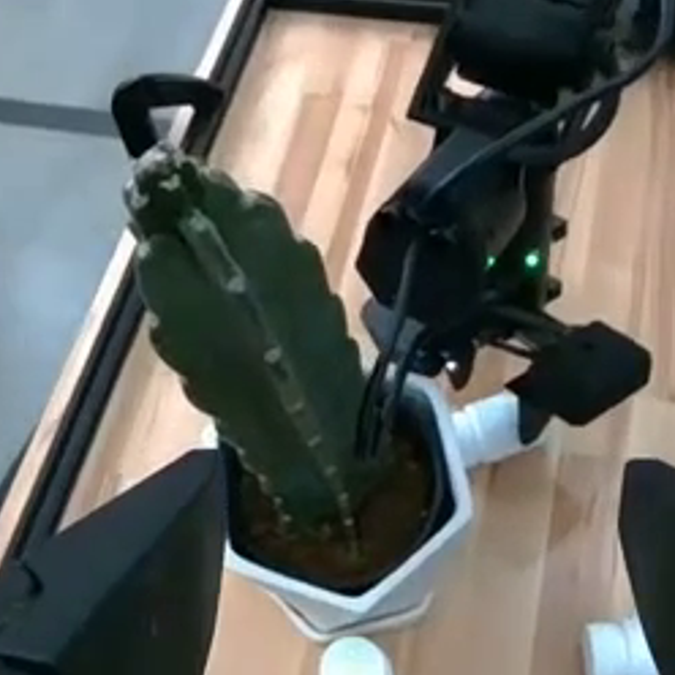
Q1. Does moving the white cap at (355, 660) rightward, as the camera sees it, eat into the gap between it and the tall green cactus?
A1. no

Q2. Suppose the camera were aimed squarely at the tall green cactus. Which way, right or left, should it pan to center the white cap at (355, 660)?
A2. right

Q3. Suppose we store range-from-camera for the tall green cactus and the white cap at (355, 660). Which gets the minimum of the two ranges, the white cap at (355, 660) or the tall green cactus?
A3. the tall green cactus

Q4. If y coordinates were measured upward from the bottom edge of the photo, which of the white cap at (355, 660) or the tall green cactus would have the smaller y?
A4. the white cap

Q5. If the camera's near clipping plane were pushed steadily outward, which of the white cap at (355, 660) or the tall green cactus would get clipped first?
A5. the tall green cactus

